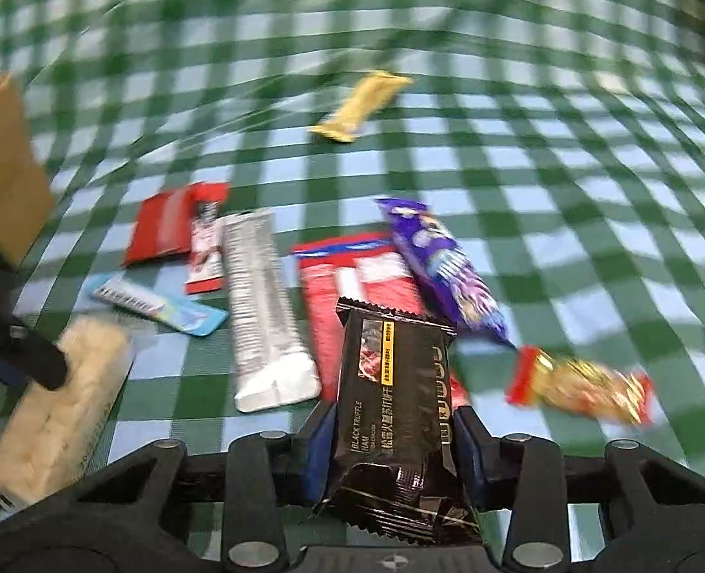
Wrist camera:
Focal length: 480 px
What distance separates the spot at pixel (397, 494) from the camera? Report lengths in cm. Number only.
=> 10.4
Is the spot at pixel (336, 221) farther from the camera than the spot at pixel (48, 42)? (yes/no)
=> no
Taking 5.1 cm as the threshold, is the black truffle packet beyond it from the camera? (yes/no)
=> yes
